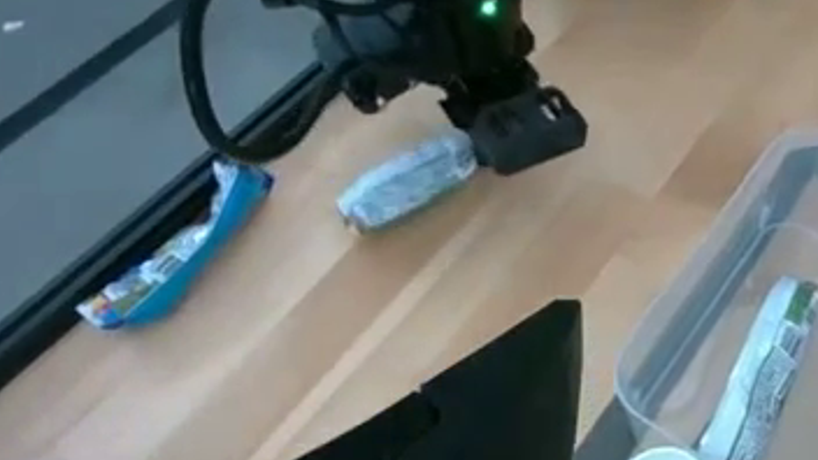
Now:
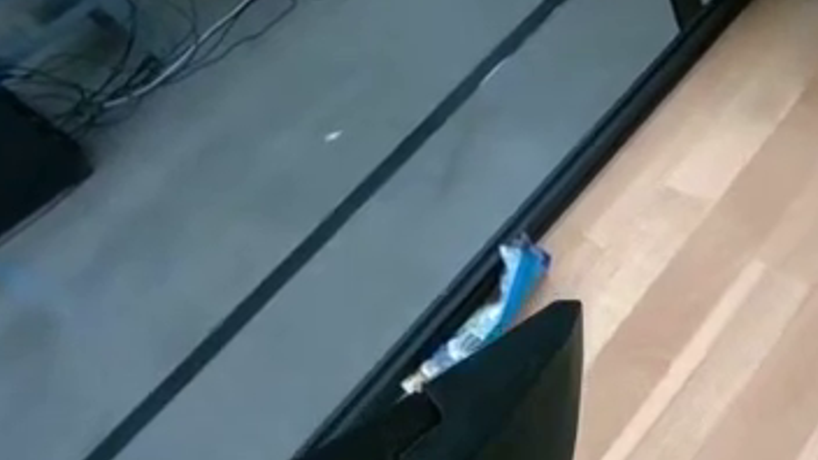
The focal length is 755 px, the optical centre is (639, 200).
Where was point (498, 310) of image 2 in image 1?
[205, 232]
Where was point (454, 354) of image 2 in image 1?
[147, 277]
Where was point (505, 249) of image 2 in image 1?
[219, 167]
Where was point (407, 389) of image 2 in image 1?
[86, 314]
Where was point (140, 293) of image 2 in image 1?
out of view
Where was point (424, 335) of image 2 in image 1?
[113, 254]
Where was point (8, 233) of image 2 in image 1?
out of view
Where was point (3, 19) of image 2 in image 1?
out of view
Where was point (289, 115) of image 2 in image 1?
out of view
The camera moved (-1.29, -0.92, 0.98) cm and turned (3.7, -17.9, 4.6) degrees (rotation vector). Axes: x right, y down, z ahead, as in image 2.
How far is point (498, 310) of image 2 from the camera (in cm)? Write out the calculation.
In image 1: (205, 232)
Lens distortion: small
Without the rotation = (205, 232) rotated by (-3.7, 17.9, -4.6) degrees = (482, 297)
Shift in x = 482 - 498 = -16 px
Pixels from centre = 482 - 639 = -157 px
Depth = (focal length · move right - pixels from centre · move ahead) / shift = (755 · (-1.29) - (-157) · 0.98) / (-16) = (-973.95 - (-153.86)) / (-16) = -820.09 / (-16) = 51.3 cm
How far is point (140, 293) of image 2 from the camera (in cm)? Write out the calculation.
In image 1: out of view, so can't triangulate
Depth by eye ≈ 193.9 cm
